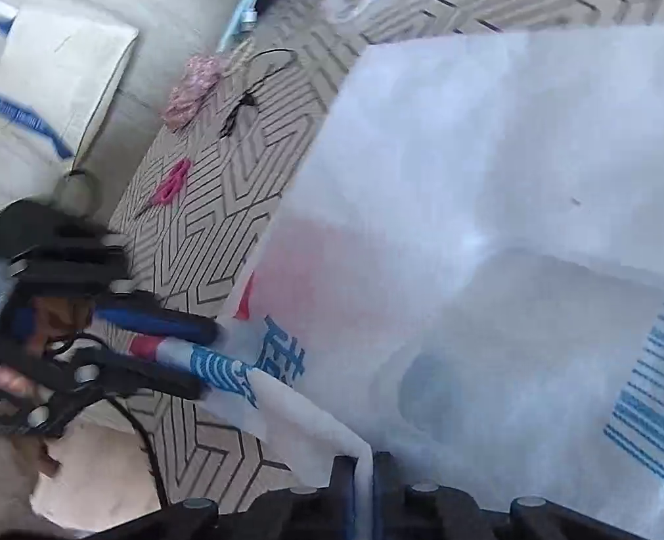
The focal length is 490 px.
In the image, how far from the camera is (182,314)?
222mm

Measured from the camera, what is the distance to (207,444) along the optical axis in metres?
0.288

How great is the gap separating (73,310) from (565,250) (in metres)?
0.230

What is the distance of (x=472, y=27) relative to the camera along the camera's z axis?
0.831ft

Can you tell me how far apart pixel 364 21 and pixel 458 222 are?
23.7cm

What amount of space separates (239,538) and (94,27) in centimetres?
101.6

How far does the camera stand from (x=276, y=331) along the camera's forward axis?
22.5 cm

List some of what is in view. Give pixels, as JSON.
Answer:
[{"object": "white translucent plastic shopping bag", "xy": [555, 193]}]

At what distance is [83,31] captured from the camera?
2.588 ft

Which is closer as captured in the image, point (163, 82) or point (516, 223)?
point (516, 223)

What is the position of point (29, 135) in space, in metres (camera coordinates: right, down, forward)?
(-0.591, -0.287, 0.811)

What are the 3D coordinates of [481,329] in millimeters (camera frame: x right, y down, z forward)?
(50, 20, 160)

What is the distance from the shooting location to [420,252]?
0.191m

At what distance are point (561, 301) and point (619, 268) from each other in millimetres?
23

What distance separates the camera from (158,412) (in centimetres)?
35.5

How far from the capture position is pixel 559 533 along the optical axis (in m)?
0.067

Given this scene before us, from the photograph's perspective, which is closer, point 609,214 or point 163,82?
point 609,214

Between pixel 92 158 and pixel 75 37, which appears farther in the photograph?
pixel 92 158
